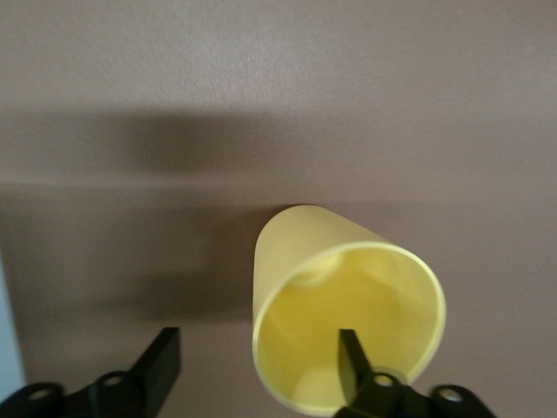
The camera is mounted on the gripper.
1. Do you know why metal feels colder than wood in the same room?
Metal conducts heat away from the skin faster than wood does, so it feels colder.
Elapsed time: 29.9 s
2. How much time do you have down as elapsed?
The elapsed time is 29.9 s.
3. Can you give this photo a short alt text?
A yellow cup near the black fingers of a gripper, against a plain brownish-grey surface.
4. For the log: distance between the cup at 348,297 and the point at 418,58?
13.8 cm
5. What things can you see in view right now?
A yellow cup and black gripper fingers
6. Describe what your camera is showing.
A plain yellow cup with its open end towards the camera sits by two black gripper fingers, with soft shadows on the brownish-grey surface to its left.
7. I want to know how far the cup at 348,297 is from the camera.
18.9 cm
